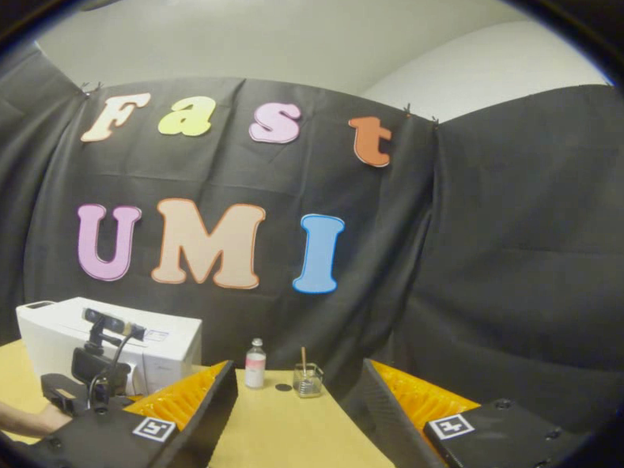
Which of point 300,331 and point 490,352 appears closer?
point 490,352

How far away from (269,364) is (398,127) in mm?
1216

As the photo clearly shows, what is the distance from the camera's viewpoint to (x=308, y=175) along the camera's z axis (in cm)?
88.5

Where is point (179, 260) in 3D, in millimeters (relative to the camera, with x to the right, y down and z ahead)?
(-433, 90, 739)

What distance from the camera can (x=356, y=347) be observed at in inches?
35.03

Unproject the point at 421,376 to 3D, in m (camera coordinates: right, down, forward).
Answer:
(0.409, 0.574, 0.719)

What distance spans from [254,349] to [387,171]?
88.0 cm

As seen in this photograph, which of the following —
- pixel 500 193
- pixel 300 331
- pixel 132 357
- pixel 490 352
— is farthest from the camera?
pixel 300 331

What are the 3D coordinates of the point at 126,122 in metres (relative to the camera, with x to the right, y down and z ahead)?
(-0.756, -0.562, 0.739)

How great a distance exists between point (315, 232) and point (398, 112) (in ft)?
2.506

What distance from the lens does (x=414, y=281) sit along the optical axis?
0.908 metres

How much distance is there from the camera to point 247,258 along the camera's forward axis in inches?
31.43

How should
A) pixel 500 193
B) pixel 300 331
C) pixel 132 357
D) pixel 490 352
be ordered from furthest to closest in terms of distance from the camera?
pixel 300 331
pixel 500 193
pixel 490 352
pixel 132 357

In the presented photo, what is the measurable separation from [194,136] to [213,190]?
0.892 feet

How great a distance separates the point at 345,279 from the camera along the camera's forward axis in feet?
2.916

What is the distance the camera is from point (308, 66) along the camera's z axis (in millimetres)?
1776

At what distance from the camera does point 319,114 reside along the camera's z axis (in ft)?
3.082

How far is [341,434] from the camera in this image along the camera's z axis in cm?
43.8

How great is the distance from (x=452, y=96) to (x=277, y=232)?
49.99 inches

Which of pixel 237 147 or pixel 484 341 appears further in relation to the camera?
pixel 237 147

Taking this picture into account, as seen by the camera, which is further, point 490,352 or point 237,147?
point 237,147

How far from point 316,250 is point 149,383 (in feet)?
2.228

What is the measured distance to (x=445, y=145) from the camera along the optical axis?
911 mm
